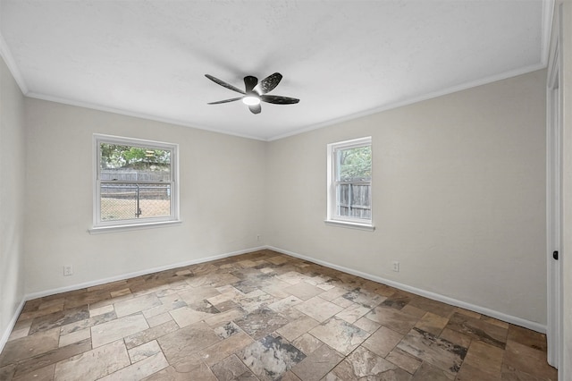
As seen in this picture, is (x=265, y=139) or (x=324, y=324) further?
(x=265, y=139)

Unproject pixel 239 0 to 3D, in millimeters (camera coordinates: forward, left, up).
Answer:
(1509, 292, 1182)

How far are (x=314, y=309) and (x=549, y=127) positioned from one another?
8.86 ft

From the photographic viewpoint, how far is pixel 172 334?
221cm

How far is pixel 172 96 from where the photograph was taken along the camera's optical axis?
3.00 m

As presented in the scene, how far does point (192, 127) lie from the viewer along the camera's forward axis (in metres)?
4.25

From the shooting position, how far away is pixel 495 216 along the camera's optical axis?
8.16 ft

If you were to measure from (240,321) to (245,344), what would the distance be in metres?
0.39

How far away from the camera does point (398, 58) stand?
2166mm

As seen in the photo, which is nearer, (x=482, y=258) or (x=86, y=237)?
(x=482, y=258)

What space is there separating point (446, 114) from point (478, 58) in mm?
733

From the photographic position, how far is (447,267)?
2.81 metres

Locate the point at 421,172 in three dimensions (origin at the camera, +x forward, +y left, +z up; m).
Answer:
(3.03, -1.69, 0.23)

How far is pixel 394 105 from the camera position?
3248 millimetres

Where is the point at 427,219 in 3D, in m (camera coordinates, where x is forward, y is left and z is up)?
(2.98, -1.74, -0.36)

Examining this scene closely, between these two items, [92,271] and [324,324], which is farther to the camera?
[92,271]

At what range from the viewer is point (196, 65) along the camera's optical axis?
2.28 meters

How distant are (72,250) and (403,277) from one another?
4358 mm

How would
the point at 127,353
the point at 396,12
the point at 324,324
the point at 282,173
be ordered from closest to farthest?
the point at 396,12 < the point at 127,353 < the point at 324,324 < the point at 282,173

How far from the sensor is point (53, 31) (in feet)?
5.90

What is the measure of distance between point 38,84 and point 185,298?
9.56ft

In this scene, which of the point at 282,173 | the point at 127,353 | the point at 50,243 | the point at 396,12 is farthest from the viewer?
the point at 282,173

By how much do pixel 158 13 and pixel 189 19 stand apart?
0.20 meters
